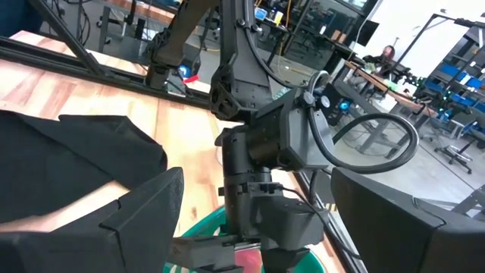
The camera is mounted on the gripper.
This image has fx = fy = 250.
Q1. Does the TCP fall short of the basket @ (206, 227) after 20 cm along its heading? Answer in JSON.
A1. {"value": false}

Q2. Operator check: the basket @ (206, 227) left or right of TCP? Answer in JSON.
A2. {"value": "left"}

